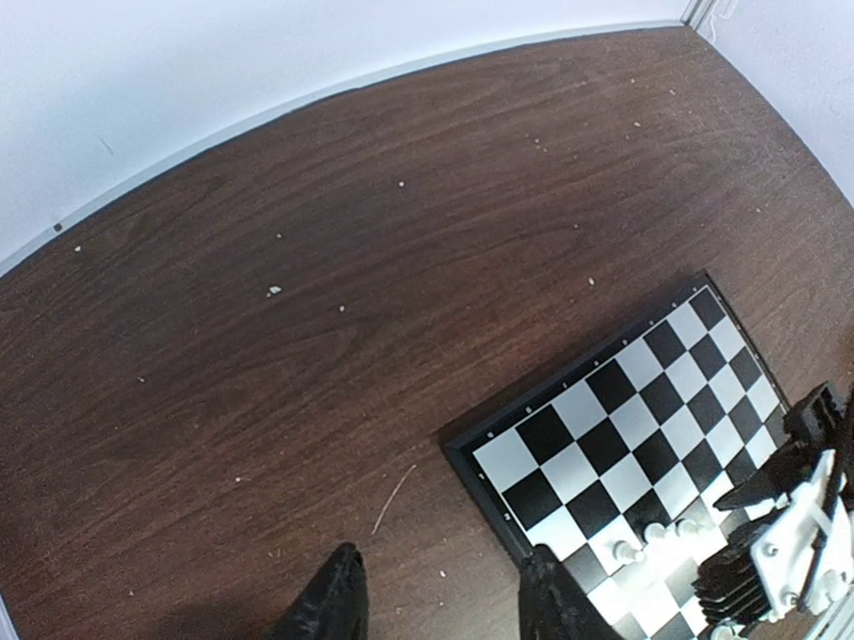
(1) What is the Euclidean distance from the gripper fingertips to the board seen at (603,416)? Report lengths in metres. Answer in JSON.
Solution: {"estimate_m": 0.237}
